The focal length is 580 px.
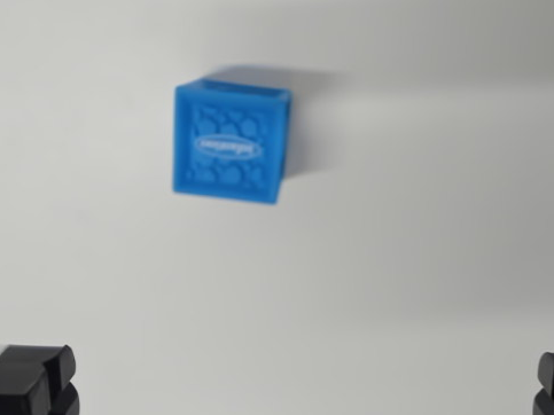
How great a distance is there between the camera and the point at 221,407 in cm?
39.3

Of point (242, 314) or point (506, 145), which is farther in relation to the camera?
point (242, 314)

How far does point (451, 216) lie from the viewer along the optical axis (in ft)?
1.12

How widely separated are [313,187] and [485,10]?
135 millimetres

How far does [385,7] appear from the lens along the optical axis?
312mm

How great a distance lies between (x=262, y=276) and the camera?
364 mm

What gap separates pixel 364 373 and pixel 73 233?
0.20 m

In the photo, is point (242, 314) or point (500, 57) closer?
point (500, 57)

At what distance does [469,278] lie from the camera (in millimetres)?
350

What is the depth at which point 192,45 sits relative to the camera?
328 mm

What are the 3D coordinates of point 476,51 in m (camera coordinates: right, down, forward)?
(0.109, -0.086, 0.313)

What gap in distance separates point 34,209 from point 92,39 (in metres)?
0.11

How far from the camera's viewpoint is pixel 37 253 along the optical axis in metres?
0.37

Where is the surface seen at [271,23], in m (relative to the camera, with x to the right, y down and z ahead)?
(-0.003, -0.101, 0.320)

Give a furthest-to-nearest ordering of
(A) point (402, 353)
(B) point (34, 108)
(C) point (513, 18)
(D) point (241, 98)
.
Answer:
1. (A) point (402, 353)
2. (B) point (34, 108)
3. (C) point (513, 18)
4. (D) point (241, 98)

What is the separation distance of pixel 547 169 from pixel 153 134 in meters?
0.23

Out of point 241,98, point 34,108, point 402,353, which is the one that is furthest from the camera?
point 402,353

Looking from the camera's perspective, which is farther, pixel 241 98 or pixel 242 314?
pixel 242 314

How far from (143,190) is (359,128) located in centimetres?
13.3

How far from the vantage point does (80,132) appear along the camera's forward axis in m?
0.35

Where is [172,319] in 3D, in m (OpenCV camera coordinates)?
(-0.066, 0.072, 0.378)

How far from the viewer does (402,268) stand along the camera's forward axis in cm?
35.3

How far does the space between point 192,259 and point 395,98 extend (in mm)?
157
